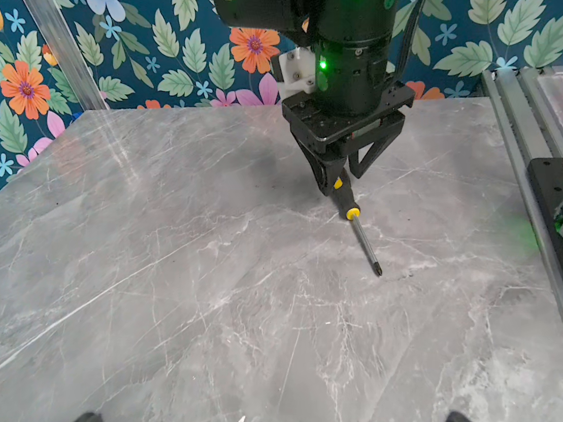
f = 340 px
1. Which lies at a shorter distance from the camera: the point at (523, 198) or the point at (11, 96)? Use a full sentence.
For the point at (523, 198) versus the point at (11, 96), closer to the camera is the point at (523, 198).
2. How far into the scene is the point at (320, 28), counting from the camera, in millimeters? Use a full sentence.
The range from the camera to the point at (320, 28) is 246 mm.
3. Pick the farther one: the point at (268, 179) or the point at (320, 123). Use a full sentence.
Comparing how far the point at (268, 179) and the point at (320, 123) are from the camera, the farther is the point at (268, 179).
